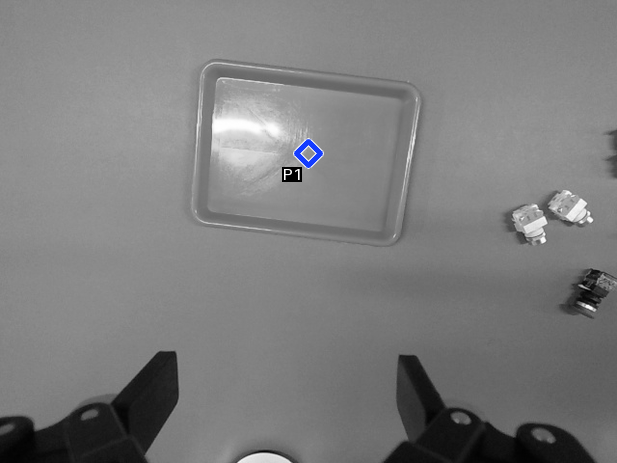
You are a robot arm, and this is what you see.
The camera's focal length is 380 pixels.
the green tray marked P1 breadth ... 33.7 centimetres
